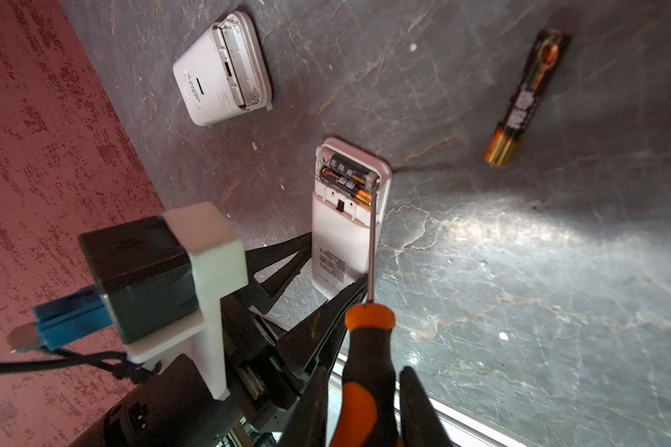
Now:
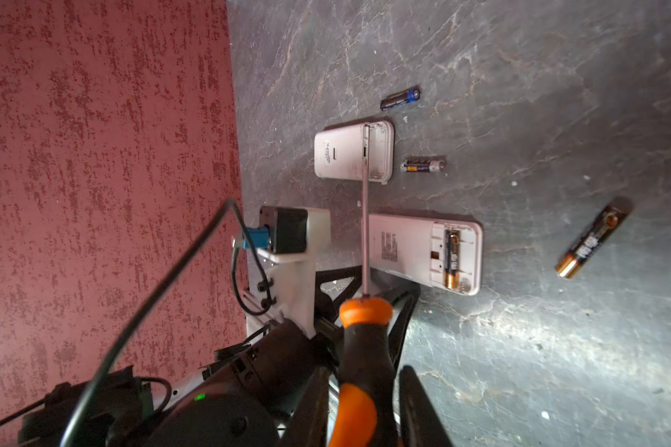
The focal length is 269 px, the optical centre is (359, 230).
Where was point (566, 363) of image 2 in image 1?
[517, 274]
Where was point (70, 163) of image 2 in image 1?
out of view
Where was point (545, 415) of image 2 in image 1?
[503, 336]
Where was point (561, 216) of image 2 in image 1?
[482, 75]
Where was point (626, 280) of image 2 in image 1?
[578, 145]
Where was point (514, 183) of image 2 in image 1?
[413, 47]
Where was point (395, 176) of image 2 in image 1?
[277, 93]
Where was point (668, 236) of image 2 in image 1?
[634, 52]
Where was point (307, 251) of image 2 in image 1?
moved
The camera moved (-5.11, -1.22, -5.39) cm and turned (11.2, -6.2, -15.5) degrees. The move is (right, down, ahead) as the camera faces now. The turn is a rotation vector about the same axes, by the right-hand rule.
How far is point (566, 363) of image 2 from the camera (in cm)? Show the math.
Match in image 1: (517, 274)
Lens distortion: small, but non-square pixels can throw off triangulation
Estimated depth ≈ 16.9 cm
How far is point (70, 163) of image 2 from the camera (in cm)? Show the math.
Match in image 1: out of view, so can't triangulate
Estimated depth ≈ 52.4 cm
